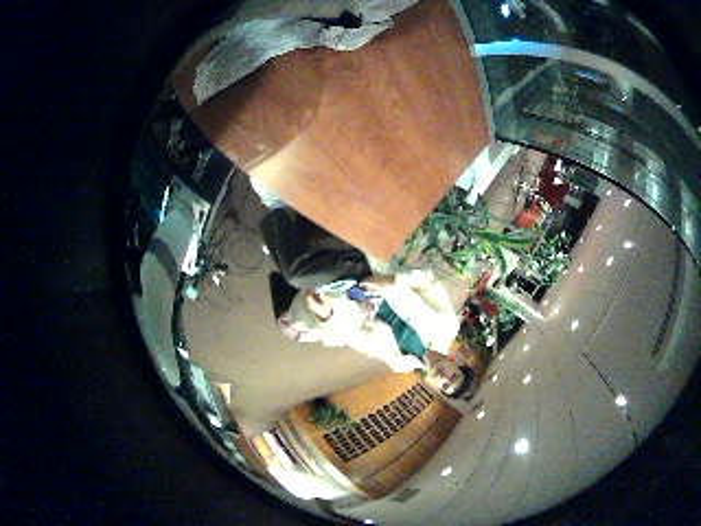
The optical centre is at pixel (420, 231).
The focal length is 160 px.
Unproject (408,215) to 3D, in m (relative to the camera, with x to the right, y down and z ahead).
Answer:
(-0.036, -0.047, 0.484)

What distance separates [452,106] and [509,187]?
11.943 ft

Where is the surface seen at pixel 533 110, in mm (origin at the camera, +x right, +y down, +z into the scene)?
(1180, -1264, 1238)

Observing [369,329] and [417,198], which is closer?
[417,198]

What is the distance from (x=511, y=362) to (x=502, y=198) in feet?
15.797

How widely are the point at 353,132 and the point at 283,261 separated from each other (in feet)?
1.766

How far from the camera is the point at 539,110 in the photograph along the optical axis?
4.049 ft

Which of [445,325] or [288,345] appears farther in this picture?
[288,345]

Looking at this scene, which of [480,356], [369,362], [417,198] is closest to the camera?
[417,198]

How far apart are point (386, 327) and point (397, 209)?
0.672m

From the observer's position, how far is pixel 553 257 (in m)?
2.982

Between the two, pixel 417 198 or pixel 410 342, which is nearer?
pixel 417 198

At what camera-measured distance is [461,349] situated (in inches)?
204.12

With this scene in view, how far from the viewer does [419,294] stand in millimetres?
862

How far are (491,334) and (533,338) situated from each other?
193.5 centimetres

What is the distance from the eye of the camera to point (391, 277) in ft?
2.518

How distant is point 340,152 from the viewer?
27.5cm

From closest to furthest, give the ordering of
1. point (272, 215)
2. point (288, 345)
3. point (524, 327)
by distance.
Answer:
point (272, 215), point (288, 345), point (524, 327)

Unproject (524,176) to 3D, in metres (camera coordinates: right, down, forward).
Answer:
(2.583, -1.368, 3.536)

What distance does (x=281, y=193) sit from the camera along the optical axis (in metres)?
0.234

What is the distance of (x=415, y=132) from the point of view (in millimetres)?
359

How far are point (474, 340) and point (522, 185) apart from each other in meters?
5.794

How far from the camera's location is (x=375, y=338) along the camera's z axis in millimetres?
748
